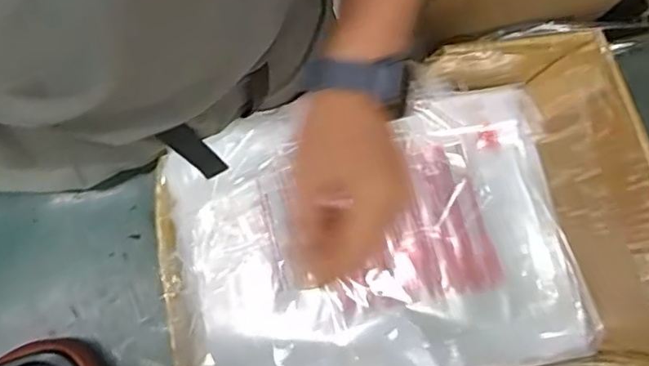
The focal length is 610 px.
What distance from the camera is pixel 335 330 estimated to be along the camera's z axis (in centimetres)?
65.7

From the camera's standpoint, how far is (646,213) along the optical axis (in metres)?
0.555

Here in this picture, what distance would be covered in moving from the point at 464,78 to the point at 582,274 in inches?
9.09

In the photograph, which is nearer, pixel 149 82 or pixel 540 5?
pixel 149 82

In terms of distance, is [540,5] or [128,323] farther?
[540,5]

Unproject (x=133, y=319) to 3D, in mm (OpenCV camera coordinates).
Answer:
(-213, 148, 672)

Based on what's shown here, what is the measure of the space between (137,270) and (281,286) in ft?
0.638

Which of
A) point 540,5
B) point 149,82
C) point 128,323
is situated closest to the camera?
point 149,82

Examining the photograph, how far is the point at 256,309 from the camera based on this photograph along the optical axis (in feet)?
2.147

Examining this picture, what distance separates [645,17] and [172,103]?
68.1 cm

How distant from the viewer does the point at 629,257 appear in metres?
0.588

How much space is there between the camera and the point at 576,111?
0.612 meters

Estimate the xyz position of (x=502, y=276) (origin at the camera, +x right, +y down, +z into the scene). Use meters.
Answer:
(0.183, 0.095, 0.693)

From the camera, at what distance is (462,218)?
2.282ft

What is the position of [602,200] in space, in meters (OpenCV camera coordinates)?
(0.251, 0.012, 0.605)

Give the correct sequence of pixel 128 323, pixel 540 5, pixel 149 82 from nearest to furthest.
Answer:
1. pixel 149 82
2. pixel 128 323
3. pixel 540 5

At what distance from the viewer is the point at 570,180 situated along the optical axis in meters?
0.651

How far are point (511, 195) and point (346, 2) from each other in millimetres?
382

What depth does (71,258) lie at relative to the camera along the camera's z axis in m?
0.675

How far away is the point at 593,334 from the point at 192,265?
41.0 centimetres

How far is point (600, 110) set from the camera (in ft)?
1.894

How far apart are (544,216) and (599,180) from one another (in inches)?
4.18
